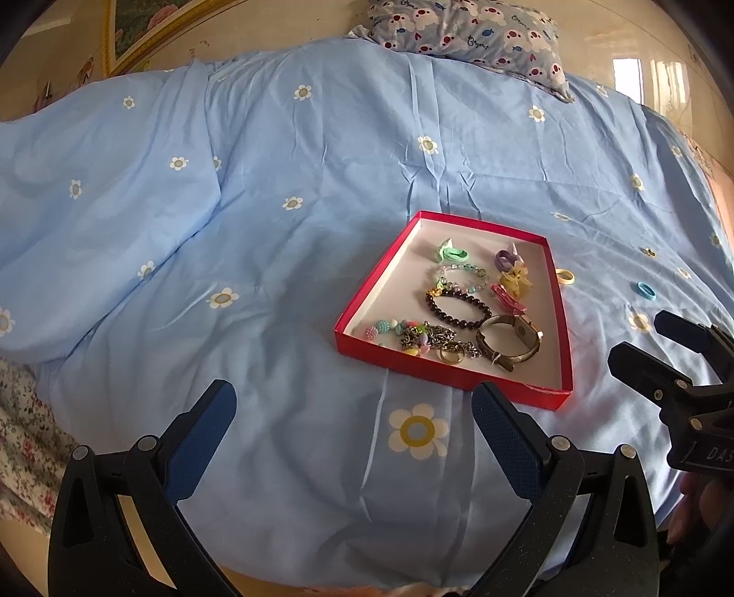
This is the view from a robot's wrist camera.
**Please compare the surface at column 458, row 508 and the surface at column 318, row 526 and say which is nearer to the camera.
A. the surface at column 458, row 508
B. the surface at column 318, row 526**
A.

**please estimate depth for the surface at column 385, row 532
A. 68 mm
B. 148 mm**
B.

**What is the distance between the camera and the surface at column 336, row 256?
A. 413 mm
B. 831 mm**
A.

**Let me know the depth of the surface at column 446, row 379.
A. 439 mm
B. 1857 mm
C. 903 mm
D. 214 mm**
D.

